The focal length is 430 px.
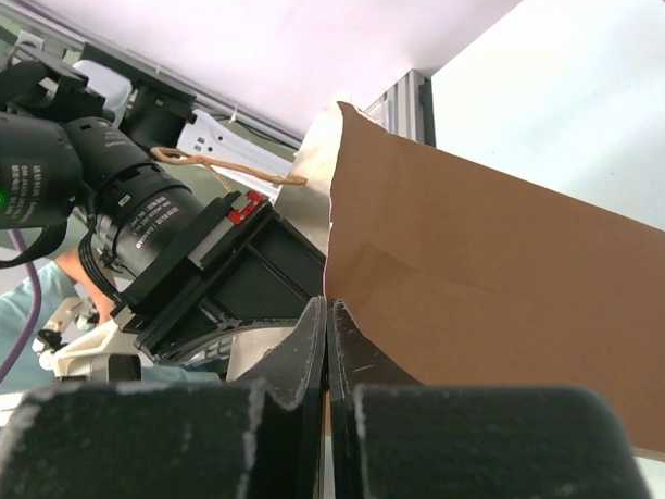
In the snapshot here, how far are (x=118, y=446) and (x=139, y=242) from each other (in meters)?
0.212

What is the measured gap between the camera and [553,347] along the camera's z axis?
0.196 m

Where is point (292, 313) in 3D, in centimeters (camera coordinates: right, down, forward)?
(-2.2, 3.4, 23.1)

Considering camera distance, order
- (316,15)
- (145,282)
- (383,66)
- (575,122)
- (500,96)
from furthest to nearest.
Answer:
(383,66), (316,15), (500,96), (575,122), (145,282)

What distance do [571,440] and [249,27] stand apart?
0.803 metres

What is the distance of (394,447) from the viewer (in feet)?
0.101

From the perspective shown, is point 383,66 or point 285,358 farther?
point 383,66

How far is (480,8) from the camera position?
0.662 m

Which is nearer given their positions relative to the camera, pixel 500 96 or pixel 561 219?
pixel 561 219

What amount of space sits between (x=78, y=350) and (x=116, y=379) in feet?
0.086

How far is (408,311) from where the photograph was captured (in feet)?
0.573

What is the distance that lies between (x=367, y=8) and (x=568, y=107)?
364 mm

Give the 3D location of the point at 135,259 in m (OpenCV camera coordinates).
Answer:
(-0.106, 0.005, 0.226)

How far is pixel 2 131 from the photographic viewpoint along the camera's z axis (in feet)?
0.587

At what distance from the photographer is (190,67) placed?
802 mm

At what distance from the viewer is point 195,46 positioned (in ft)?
2.472

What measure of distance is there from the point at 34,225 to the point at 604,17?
1.896 ft

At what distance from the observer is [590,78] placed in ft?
1.518

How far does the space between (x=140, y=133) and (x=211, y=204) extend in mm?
326

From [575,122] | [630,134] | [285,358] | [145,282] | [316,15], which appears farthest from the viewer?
[316,15]

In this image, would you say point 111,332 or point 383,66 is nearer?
point 111,332

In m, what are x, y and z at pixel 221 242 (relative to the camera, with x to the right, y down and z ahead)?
(-0.057, -0.004, 0.216)

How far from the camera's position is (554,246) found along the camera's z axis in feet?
0.700
